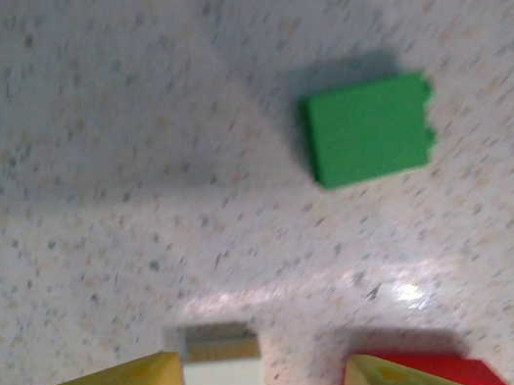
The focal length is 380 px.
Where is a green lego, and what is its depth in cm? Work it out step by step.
Pixel: (369, 131)
Edge pixels: (311, 145), (425, 118)
Size in pixels = sqrt((425 - 311)^2 + (145 - 118)^2) = 117 px
Physical size: about 3.8 cm
Distance = focal length * physical size / size in pixels = 380 * 3.8 / 117 = 12.3 cm
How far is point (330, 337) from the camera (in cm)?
16.7
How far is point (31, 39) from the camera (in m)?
0.120
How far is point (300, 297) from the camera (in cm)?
15.9
